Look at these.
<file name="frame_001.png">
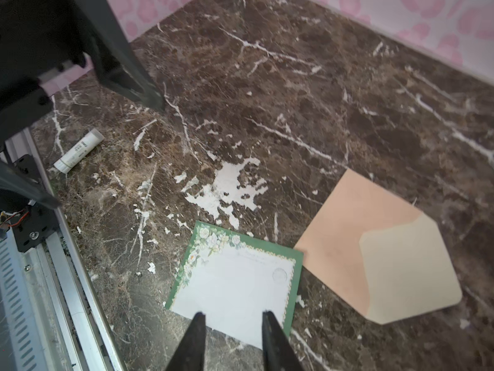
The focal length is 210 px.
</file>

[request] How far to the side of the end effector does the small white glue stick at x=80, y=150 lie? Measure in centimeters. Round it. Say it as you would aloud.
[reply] Left by thirty centimetres.
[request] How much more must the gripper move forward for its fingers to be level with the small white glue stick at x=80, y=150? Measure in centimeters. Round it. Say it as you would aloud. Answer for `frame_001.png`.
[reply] Thirty-three centimetres.
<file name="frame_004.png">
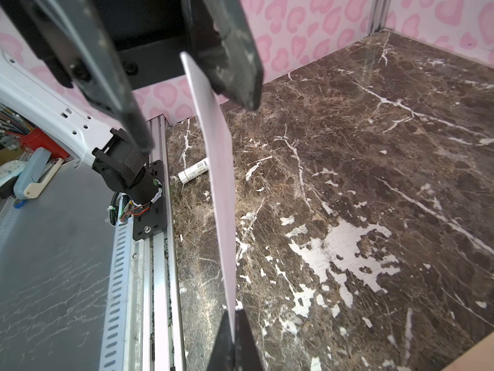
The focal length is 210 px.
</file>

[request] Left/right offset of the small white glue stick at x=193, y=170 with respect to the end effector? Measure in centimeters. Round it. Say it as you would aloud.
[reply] Left by eight centimetres.
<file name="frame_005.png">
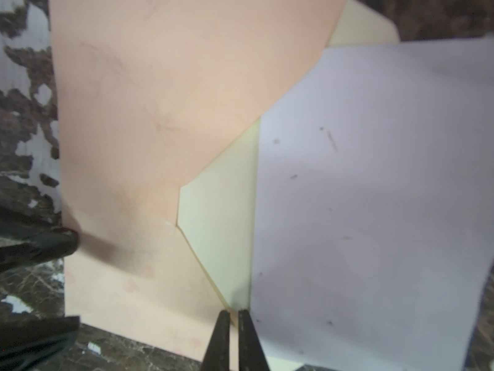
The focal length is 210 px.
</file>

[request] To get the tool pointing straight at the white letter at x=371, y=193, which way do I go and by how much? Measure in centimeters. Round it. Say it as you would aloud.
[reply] Right by five centimetres, up by five centimetres.
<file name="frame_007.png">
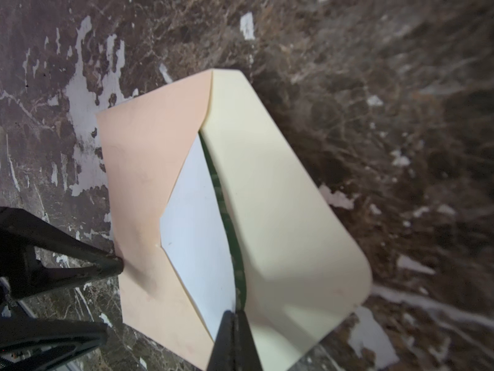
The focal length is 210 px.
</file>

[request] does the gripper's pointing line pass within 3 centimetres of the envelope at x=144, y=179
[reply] No.
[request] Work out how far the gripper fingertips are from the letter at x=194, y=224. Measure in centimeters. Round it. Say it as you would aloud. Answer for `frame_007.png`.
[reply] Four centimetres.
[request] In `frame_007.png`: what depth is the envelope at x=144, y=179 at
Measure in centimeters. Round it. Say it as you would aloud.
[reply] Fourteen centimetres.
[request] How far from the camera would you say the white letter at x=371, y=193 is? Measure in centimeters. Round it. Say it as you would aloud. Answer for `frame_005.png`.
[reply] Eight centimetres.
